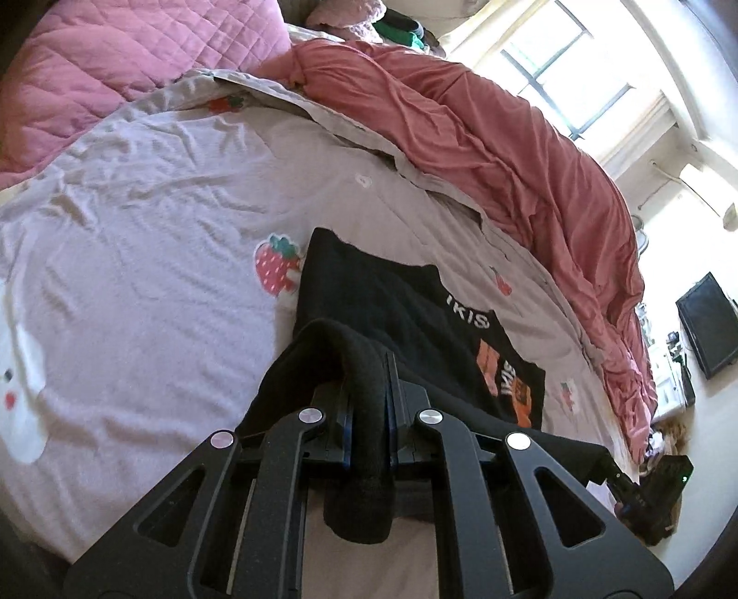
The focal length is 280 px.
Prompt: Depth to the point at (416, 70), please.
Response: about 52.4 centimeters

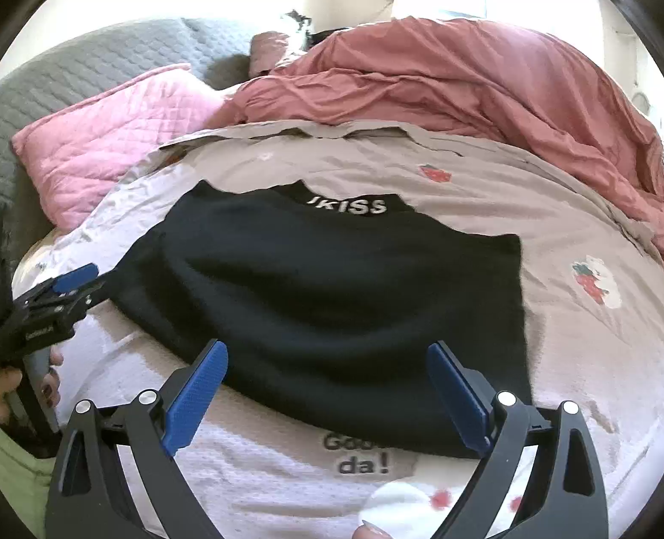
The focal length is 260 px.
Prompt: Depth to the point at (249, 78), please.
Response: about 95.0 centimeters

